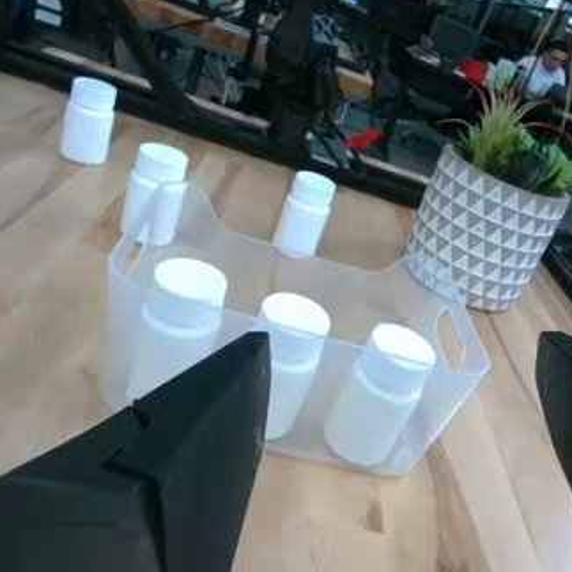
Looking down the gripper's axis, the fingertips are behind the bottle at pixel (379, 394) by 15.2 centimeters.
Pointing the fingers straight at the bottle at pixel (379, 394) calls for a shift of 0.2 centimeters to the left and 10.5 centimeters down.
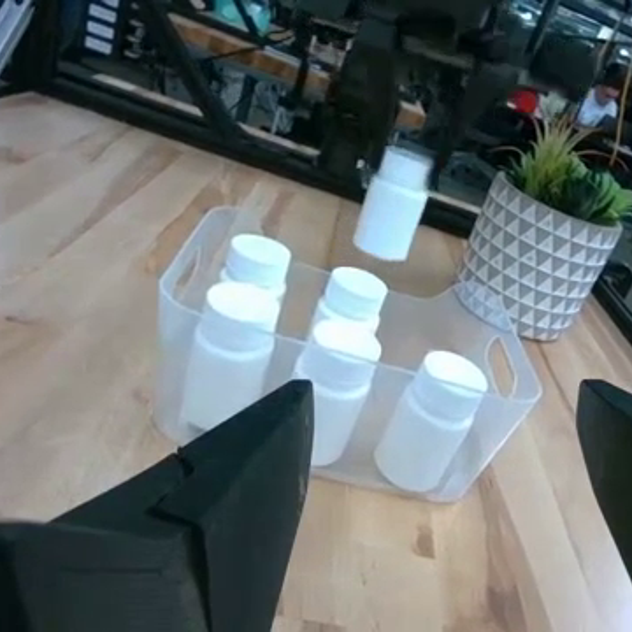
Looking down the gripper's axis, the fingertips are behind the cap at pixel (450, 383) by 15.3 centimeters.
